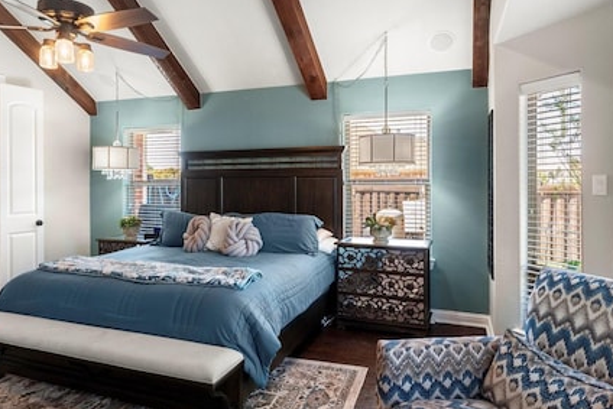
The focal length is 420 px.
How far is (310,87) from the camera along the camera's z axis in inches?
173

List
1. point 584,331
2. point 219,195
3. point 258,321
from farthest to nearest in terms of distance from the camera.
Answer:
point 219,195, point 258,321, point 584,331

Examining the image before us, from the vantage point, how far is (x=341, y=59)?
4.24 meters

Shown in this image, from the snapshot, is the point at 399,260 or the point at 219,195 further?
the point at 219,195

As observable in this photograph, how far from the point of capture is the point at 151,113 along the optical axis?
5.44m

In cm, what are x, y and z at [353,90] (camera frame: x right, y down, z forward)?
(50, -123, 445)

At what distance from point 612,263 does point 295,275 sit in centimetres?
207

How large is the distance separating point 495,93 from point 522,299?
1.56m

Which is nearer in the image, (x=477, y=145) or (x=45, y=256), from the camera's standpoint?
(x=477, y=145)

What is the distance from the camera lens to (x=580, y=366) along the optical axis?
1.65 m

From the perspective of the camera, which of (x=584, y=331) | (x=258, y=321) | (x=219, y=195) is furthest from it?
(x=219, y=195)

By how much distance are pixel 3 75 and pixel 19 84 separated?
20cm

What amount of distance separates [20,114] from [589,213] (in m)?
5.28

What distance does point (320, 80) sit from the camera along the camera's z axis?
4313 mm

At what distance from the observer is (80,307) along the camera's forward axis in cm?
275

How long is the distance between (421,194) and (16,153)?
4.28m

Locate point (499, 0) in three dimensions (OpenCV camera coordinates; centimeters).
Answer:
(127, -134, 268)

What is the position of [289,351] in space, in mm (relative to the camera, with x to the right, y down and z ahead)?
(-125, 1092, 3237)

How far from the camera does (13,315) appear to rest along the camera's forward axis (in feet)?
9.37

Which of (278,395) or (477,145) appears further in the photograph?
(477,145)

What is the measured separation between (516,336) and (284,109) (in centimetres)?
354

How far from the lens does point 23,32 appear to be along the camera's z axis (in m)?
4.49

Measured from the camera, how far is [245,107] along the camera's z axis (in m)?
4.94
